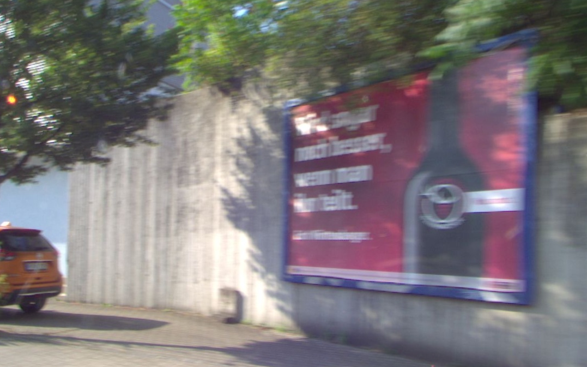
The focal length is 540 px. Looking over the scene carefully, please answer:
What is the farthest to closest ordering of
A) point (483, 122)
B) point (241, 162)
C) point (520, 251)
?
point (241, 162)
point (483, 122)
point (520, 251)

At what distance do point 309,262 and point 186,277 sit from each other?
3.58 metres

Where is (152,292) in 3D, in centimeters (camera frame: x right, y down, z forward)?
(-299, 222, 1101)

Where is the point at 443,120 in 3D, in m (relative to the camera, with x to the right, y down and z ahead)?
(1.74, -0.70, 6.68)

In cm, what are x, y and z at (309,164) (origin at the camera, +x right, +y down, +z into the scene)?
(22, -27, 828)

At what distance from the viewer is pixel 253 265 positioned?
9157mm

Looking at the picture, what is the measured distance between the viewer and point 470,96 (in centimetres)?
652

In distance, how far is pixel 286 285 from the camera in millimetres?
8516

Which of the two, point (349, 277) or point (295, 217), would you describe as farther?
point (295, 217)

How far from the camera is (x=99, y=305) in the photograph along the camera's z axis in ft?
37.8

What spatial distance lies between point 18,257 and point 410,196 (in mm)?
6591

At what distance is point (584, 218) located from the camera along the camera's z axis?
559 cm

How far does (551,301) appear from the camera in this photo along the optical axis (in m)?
5.69

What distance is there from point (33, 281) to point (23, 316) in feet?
2.99

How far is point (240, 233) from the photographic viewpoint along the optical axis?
949 centimetres

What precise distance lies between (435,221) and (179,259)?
5.90 metres

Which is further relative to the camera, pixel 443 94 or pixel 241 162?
pixel 241 162

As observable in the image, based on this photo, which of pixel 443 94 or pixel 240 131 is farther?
pixel 240 131

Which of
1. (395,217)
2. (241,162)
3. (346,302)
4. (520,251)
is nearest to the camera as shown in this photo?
(520,251)

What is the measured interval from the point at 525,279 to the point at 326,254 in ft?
9.21

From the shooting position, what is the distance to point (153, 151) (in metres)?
11.4

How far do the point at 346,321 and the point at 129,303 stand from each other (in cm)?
571

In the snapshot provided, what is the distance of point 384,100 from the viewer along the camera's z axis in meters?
7.42
